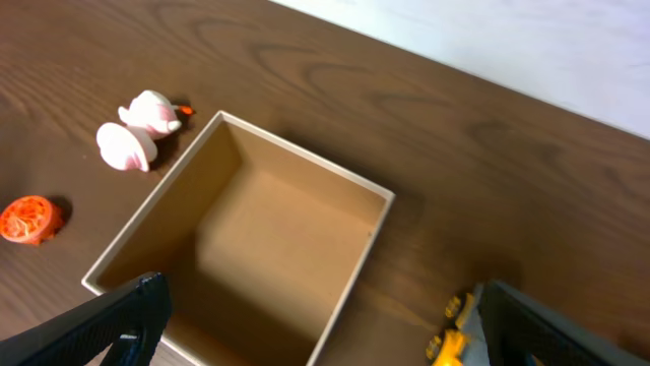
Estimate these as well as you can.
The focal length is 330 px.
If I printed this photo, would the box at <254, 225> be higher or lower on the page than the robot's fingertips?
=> The box at <254, 225> is higher in the photo.
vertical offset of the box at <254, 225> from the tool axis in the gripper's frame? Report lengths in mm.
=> Move 130 millimeters down.
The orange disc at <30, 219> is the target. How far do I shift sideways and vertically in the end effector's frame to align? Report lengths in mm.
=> Move 320 millimeters left and 114 millimeters down.
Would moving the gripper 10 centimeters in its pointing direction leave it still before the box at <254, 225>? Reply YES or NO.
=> YES.
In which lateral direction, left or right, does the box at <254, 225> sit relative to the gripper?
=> Left.
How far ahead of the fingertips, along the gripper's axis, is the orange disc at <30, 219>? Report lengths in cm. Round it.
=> I'd say 23 centimeters.
